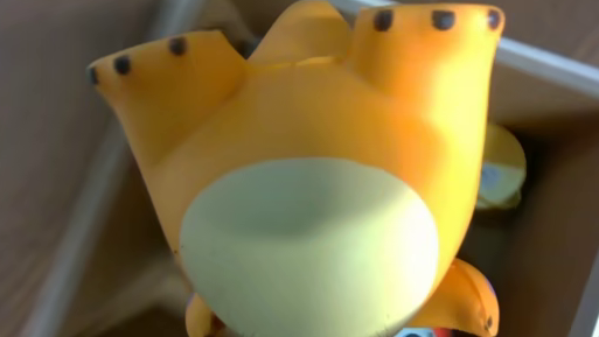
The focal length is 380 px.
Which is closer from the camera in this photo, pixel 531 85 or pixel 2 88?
pixel 531 85

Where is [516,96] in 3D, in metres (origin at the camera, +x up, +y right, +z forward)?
(0.033, 0.099, 0.168)

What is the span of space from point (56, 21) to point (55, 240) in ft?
0.511

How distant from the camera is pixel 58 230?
0.259 metres

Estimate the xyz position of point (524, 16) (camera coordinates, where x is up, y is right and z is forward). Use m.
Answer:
(0.094, 0.140, 0.228)

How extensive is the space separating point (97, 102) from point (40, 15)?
0.082 meters

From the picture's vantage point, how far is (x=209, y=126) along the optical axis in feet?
0.236

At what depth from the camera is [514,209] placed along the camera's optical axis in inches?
8.30

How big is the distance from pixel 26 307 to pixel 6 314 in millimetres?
15

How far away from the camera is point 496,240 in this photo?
215 millimetres

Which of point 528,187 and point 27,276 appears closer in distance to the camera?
point 528,187

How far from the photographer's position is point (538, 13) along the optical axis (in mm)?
227

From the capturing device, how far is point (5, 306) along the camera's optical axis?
0.259m

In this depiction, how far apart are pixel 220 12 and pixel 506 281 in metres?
0.202

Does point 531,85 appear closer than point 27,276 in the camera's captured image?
Yes

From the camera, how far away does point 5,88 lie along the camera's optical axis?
0.276 metres

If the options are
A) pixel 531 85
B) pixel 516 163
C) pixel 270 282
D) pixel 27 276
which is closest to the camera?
pixel 270 282

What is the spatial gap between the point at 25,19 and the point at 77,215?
150 millimetres

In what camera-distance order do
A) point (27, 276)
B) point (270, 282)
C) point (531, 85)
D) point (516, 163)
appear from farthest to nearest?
point (27, 276), point (516, 163), point (531, 85), point (270, 282)

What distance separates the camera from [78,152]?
26.3 cm

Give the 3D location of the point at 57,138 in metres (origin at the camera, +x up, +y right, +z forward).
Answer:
(0.021, -0.167, 0.266)

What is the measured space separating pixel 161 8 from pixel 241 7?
117 mm

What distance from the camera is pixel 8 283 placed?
26.1 cm
